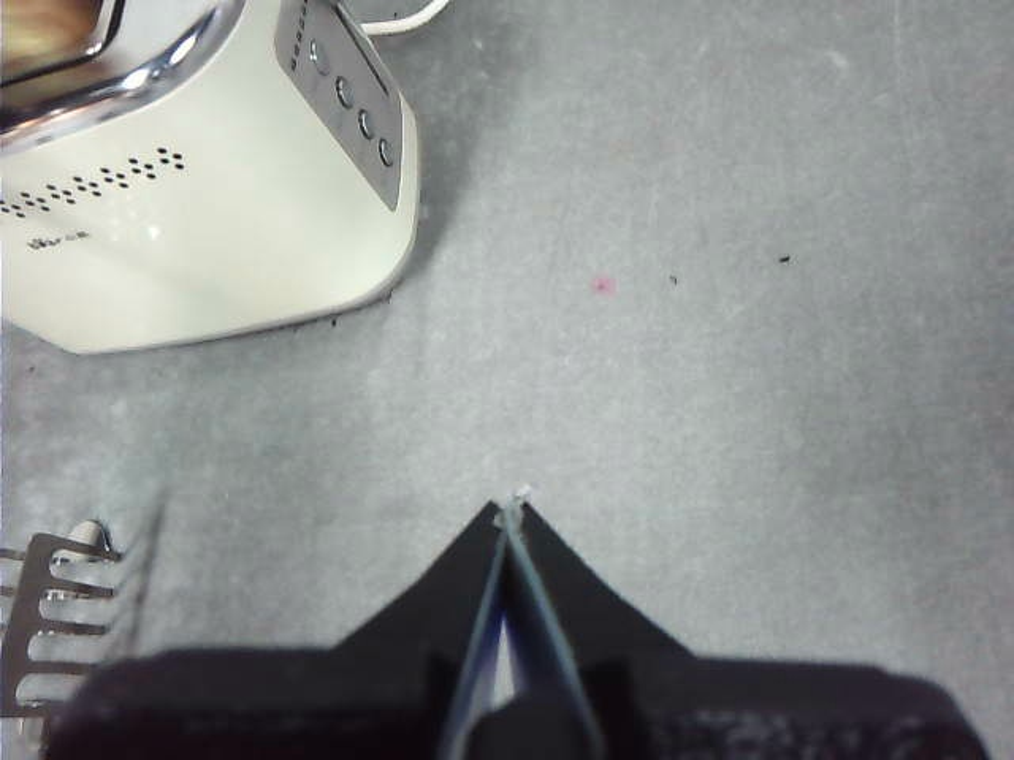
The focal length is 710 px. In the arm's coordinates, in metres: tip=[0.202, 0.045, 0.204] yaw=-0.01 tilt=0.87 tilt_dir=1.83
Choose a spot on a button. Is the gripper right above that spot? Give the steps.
Button: pixel (343, 87)
Spot straight below the gripper: (655, 639)
Offset right in the picture ≈ -0.111 m
Offset up in the picture ≈ 0.231 m
Picture right, in the arm's axes = (cos(yaw), sin(yaw)) = (cos(-0.01), sin(-0.01)) = (1.000, -0.010)
Picture up, in the arm's axes = (-sin(yaw), cos(yaw)) = (0.010, 1.000)
Move = offset right × picture right + offset up × picture up = -0.111 × (1.000, -0.010) + 0.231 × (0.010, 1.000) = (-0.109, 0.232) m
Goal = tip + move = (0.202, 0.045) + (-0.109, 0.232) = (0.093, 0.277) m
Length of the move = √((-0.109)² + 0.232²) = 0.256 m
Lined up (within 0.02 m)? 0.256 ≥ 0.02, so no
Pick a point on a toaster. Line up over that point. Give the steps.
Toaster: pixel (209, 162)
Spot straight below the gripper: (655, 639)
Offset right in the picture ≈ -0.145 m
Offset up in the picture ≈ 0.167 m
Picture right, in the arm's axes = (cos(yaw), sin(yaw)) = (cos(-0.01), sin(-0.01)) = (1.000, -0.010)
Picture up, in the arm's axes = (-sin(yaw), cos(yaw)) = (0.010, 1.000)
Move = offset right × picture right + offset up × picture up = -0.145 × (1.000, -0.010) + 0.167 × (0.010, 1.000) = (-0.143, 0.168) m
Goal = tip + move = (0.202, 0.045) + (-0.143, 0.168) = (0.059, 0.213) m
Length of the move = √((-0.143)² + 0.168²) = 0.221 m
Lined up to begin with (within 0.02 m)? 0.221 ≥ 0.02, so no
